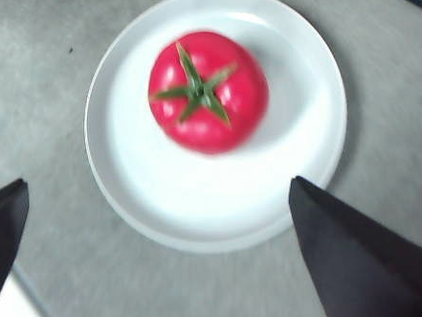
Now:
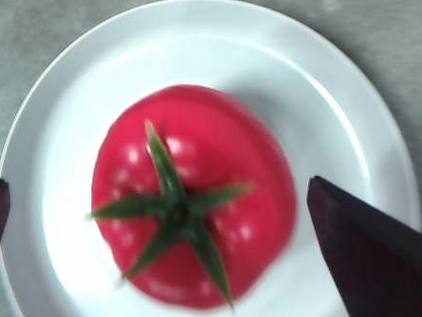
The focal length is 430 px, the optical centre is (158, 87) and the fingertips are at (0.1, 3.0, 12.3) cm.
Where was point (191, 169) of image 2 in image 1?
[205, 68]
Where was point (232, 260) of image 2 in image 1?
[231, 114]
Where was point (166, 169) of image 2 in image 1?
[190, 70]
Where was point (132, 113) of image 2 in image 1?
[170, 47]
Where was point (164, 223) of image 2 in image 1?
[191, 98]
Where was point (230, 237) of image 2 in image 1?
[228, 100]
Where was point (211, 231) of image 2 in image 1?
[218, 99]
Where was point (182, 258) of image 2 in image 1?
[202, 115]
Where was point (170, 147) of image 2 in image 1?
[192, 58]
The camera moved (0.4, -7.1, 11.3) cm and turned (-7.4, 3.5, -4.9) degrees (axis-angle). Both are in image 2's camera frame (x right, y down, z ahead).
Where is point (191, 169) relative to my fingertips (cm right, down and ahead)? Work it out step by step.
Match in image 1: (205, 68)
Lens distortion: small
Without the rotation = (205, 68) rotated by (7.4, -3.5, 4.9) degrees = (183, 15)
Shift in y = 15 - 169 = -154 px
Pixels from centre = 15 - 87 = -72 px
Depth = (focal length * move down - pixels from centre * move ahead) / shift = (430 * (-7.1) - (-72) * 11.3) / (-154) = (-3053 - (-813.6)) / (-154) = -2239.4 / (-154) = 14.5 cm
Right of the camera = (x - centre x) * depth / focal length = (191 - 158) * 14.5 / 430 = 1.1 cm
Down from the camera = (y - centre y) * depth / focal length = (169 - 87) * 14.5 / 430 = 2.8 cm
From the fingertips = (right, down, depth) - fingertips = (1.1, 2.8, 14.5) - (0.1, 3.0, 12.3) = (1.0, -0.2, 2.2) cm
Between the fingers? no
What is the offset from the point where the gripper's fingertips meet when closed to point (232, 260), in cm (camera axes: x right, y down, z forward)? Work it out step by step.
Match in image 1: (231, 114)
Lens distortion: small
Without the rotation = (231, 114) rotated by (7.4, -3.5, 4.9) degrees = (204, 63)
Shift in y = 63 - 260 = -197 px
Pixels from centre = 63 - 87 = -24 px
Depth = (focal length * move down - pixels from centre * move ahead) / shift = (430 * (-7.1) - (-24) * 11.3) / (-197) = (-3053 - (-271.2)) / (-197) = -2781.8 / (-197) = 14.1 cm
Right of the camera = (x - centre x) * depth / focal length = (232 - 158) * 14.1 / 430 = 2.4 cm
Down from the camera = (y - centre y) * depth / focal length = (260 - 87) * 14.1 / 430 = 5.7 cm
From the fingertips = (right, down, depth) - fingertips = (2.4, 5.7, 14.1) - (0.1, 3.0, 12.3) = (2.3, 2.7, 1.8) cm
Between the fingers? no
